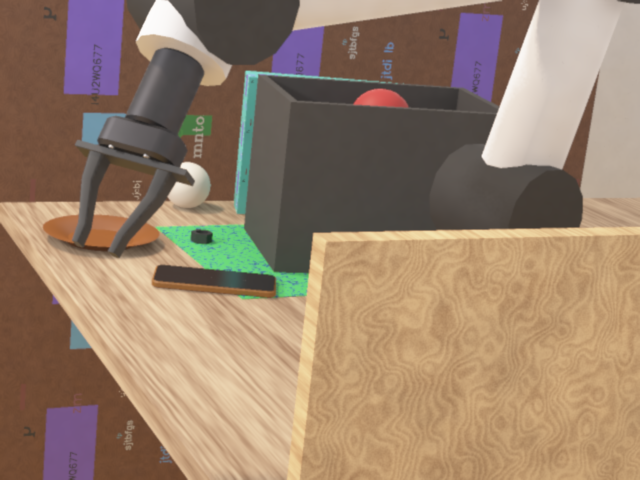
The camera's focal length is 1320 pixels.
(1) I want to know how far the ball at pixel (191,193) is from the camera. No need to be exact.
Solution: About 1.9 m.
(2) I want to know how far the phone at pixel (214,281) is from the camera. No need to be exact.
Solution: About 1.6 m.
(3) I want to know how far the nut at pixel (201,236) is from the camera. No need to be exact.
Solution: About 1.8 m.
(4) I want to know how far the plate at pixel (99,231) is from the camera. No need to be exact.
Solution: About 1.8 m.
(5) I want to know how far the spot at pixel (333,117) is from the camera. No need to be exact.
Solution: About 1.6 m.
